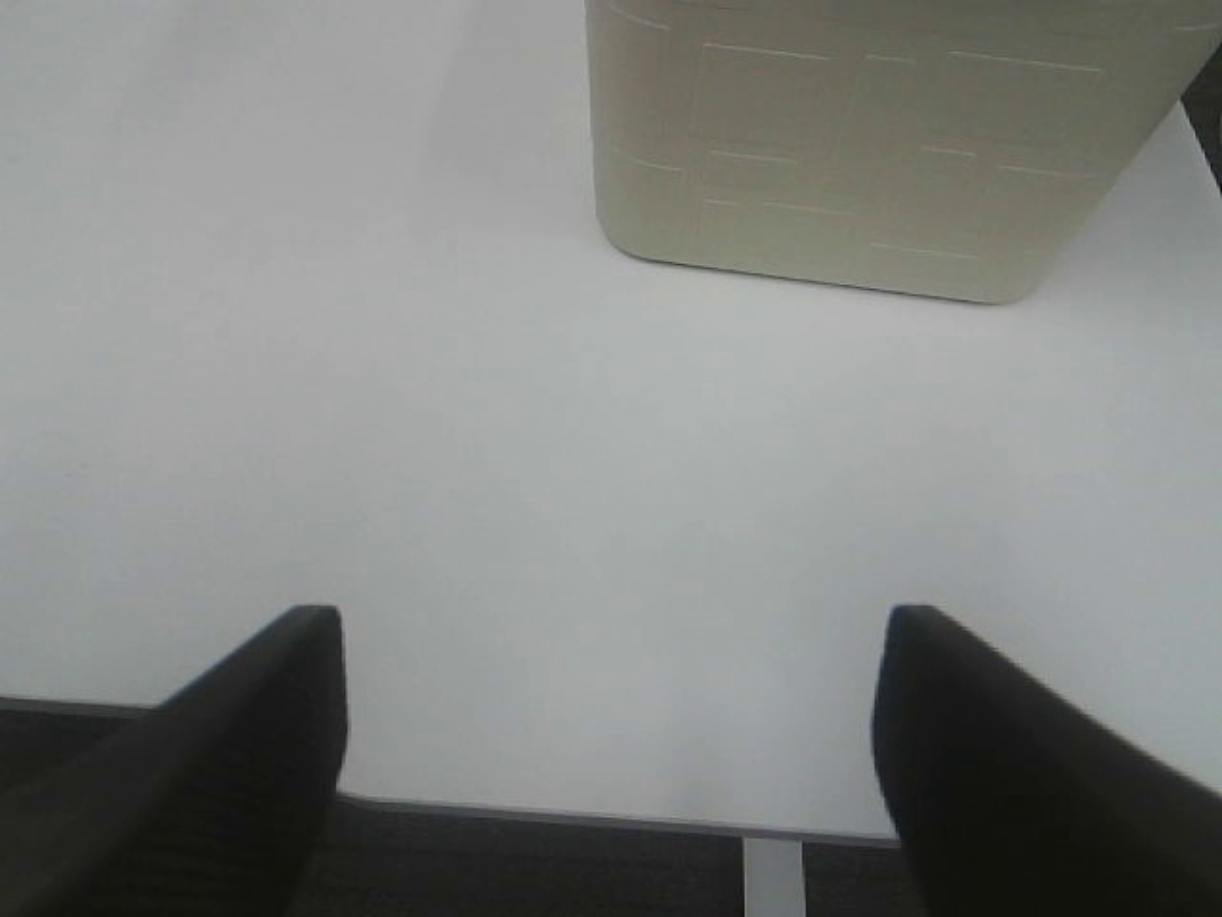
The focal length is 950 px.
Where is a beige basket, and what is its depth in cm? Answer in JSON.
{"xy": [888, 144], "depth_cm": 34.4}
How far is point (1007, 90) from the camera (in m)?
0.31
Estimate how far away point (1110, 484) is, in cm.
37.9
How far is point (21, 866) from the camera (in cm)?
6.5
